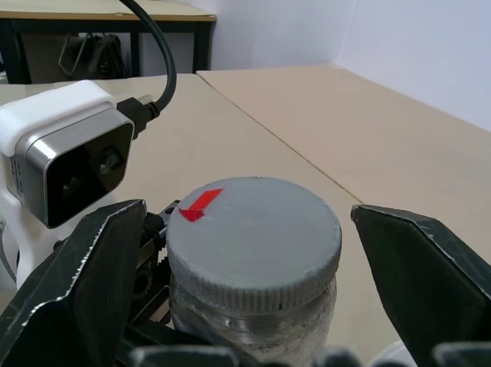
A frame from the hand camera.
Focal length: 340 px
The lid @ x=253, y=230 is approximately four centimetres in width.
Looking through the camera, the lid @ x=253, y=230 is about eight centimetres away.
